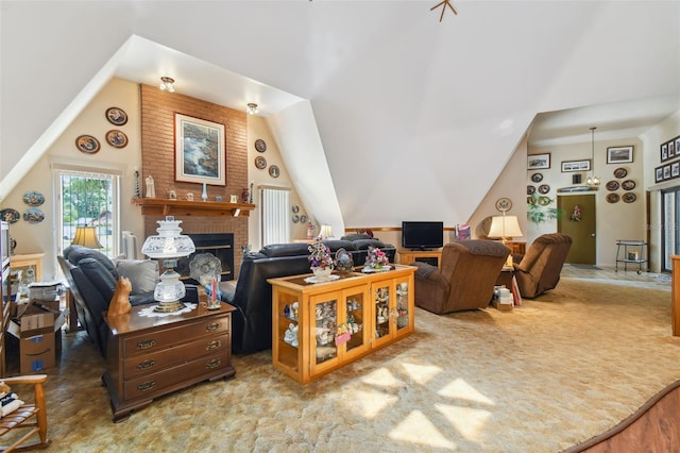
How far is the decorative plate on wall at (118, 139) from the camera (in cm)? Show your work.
Endpoints: (105, 139), (128, 139)
Real size ≈ 36.3 cm
Apparent size = 128 - 105 = 23 px
Focal length ≈ 300 px
Distance = focal length · real size / apparent size = 300 · 36.3 / 23 = 473.5 cm
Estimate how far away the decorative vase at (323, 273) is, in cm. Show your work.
Endpoints: (311, 270), (332, 269)
Real size ≈ 16.9 cm
Apparent size = √((332 - 311)² + (270 - 269)²) = 21 px
Distance = focal length · real size / apparent size = 300 · 16.9 / 21 = 241.4 cm
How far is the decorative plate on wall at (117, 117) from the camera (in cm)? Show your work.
Endpoints: (104, 116), (128, 116)
Real size ≈ 36.4 cm
Apparent size = 128 - 104 = 24 px
Distance = focal length · real size / apparent size = 300 · 36.4 / 24 = 455.0 cm
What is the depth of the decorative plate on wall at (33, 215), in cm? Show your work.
Endpoints: (22, 215), (44, 215)
Real size ≈ 30.3 cm
Apparent size = 44 - 22 = 22 px
Distance = focal length · real size / apparent size = 300 · 30.3 / 22 = 413.2 cm
